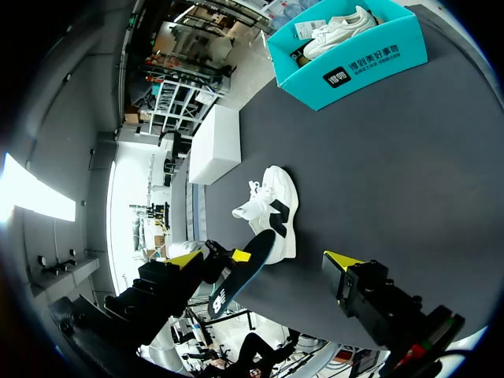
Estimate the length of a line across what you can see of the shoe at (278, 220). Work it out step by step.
Actual span ≈ 22.2 cm
Opposite edges: (251, 181), (295, 244)
Span in the image = √((295 − 251)² + (244 − 181)²) = 77 px
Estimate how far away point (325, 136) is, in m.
0.408
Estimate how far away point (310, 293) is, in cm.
40.3
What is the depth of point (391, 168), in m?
0.271
